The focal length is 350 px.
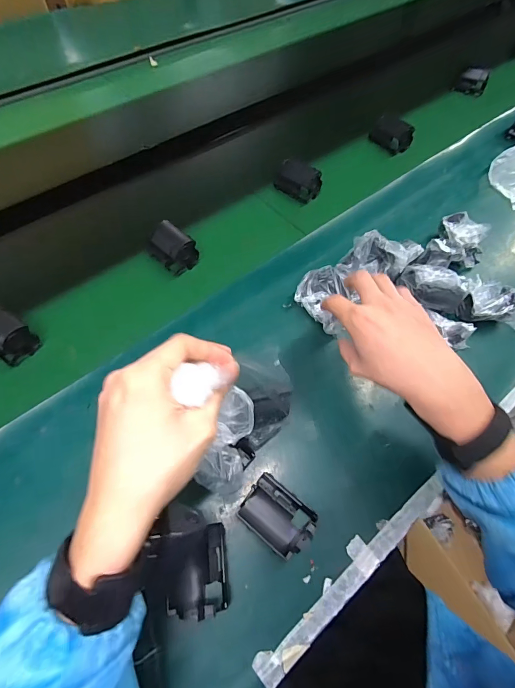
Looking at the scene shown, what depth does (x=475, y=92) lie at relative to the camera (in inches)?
30.80

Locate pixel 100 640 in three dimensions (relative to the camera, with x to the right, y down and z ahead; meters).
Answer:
(-0.091, 0.171, 0.204)

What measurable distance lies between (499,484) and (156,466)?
0.267 m

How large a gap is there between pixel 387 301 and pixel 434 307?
0.570ft

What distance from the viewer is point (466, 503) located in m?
0.301

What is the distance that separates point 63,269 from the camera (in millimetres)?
585

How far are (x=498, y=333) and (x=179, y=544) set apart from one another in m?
0.486

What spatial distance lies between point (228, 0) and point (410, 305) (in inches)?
55.71

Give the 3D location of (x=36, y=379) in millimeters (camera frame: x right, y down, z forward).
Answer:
(-270, 43, 430)

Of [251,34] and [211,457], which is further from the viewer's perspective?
[251,34]

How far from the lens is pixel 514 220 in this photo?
23.37 inches

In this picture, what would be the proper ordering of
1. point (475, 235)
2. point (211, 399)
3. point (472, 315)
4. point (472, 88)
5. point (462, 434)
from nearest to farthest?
point (211, 399) < point (462, 434) < point (472, 315) < point (475, 235) < point (472, 88)

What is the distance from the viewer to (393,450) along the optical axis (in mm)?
406

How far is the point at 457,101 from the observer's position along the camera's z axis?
0.776 m

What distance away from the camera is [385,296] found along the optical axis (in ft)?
1.115

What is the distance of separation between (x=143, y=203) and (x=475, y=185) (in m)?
0.597

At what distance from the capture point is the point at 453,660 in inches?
15.15

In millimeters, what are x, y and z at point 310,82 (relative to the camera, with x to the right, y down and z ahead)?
(127, -623, 841)

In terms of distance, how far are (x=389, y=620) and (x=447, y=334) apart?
366 mm

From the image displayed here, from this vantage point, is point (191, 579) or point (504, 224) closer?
point (191, 579)

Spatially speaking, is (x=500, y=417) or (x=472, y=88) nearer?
(x=500, y=417)

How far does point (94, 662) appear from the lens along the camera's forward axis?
19.8cm

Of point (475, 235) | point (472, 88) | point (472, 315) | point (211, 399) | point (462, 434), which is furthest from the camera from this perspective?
point (472, 88)
